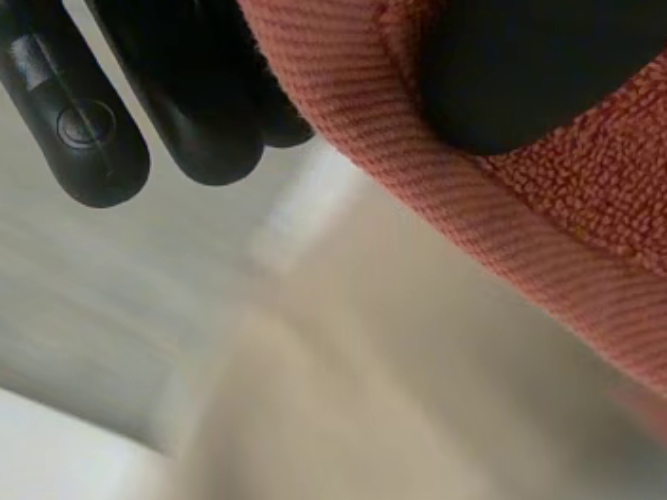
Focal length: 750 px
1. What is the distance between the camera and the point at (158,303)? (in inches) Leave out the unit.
25.9
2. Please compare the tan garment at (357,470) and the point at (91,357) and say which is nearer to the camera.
tan garment at (357,470)
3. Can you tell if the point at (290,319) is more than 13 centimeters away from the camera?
Yes.
